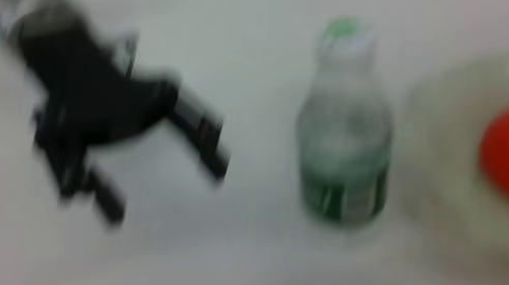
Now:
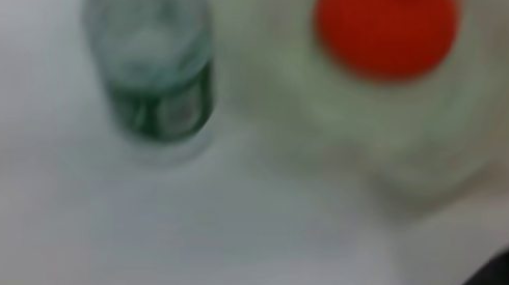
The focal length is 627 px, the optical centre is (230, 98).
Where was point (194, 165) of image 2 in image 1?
[364, 254]
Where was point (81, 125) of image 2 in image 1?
[278, 209]
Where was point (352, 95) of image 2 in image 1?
[508, 220]
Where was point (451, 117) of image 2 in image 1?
out of view
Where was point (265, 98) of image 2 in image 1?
[429, 211]
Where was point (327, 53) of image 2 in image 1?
[488, 182]
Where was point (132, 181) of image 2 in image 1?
[312, 257]
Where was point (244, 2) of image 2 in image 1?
[419, 132]
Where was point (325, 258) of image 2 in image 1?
out of view
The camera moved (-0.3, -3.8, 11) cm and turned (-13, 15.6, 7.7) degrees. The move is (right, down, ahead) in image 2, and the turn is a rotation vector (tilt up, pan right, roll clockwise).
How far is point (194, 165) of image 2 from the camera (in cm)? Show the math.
In image 1: (364, 254)
Lens distortion: small
Corrected for the turn = (364, 254) rotated by (13, -15.6, -7.7) degrees = (199, 99)
Parallax in y = 99 - 165 = -66 px
Pixels from centre = 99 - 98 = 1 px
Depth = (focal length * move down - pixels from centre * move ahead) / parallax = (627 * (-3.8) - 1 * 11) / (-66) = (-2382.6 - 11) / (-66) = -2393.6 / (-66) = 36.3 cm
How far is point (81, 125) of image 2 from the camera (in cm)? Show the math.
In image 1: (278, 209)
Lens distortion: small
Corrected for the turn = (278, 209) rotated by (13, -15.6, -7.7) degrees = (111, 70)
Parallax in y = 70 - 125 = -55 px
Pixels from centre = 70 - 98 = -28 px
Depth = (focal length * move down - pixels from centre * move ahead) / parallax = (627 * (-3.8) - (-28) * 11) / (-55) = (-2382.6 - (-308)) / (-55) = -2074.6 / (-55) = 37.7 cm
